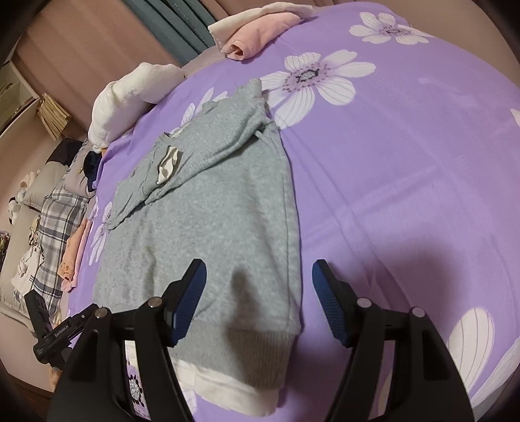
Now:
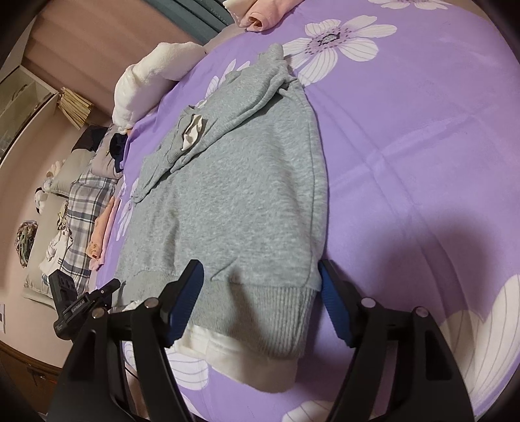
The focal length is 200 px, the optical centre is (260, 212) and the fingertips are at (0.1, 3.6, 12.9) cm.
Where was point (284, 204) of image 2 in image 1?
[263, 261]
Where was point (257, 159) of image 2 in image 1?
[234, 209]
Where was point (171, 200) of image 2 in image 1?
[147, 236]
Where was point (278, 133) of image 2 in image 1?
[253, 180]
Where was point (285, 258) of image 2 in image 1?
[267, 308]
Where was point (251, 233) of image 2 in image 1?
[229, 279]
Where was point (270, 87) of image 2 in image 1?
[247, 129]
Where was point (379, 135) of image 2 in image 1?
[349, 190]
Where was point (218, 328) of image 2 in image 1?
[204, 364]
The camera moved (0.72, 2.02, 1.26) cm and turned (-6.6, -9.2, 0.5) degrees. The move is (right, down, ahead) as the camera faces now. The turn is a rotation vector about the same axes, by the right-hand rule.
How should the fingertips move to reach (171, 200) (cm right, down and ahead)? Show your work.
In image 1: (147, 236)
Lens distortion: too large to triangulate
Depth by eye ≈ 26.5 cm
Right of the camera ≈ -12.8 cm
Down from the camera ≈ -1.6 cm
Offset = (right, down, depth) − fingertips = (-12.8, -1.6, 26.5) − (0.1, 3.6, 12.9) = (-12.9, -5.2, 13.6) cm
Would closing now pinch that exact spot? no
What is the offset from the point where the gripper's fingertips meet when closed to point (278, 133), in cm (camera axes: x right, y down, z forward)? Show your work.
In image 1: (253, 180)
Lens distortion: too large to triangulate
Depth by eye ≈ 17.6 cm
Right of the camera ≈ 1.6 cm
Down from the camera ≈ -7.4 cm
Offset = (right, down, depth) − fingertips = (1.6, -7.4, 17.6) − (0.1, 3.6, 12.9) = (1.5, -11.0, 4.7) cm
Would closing now pinch that exact spot? no
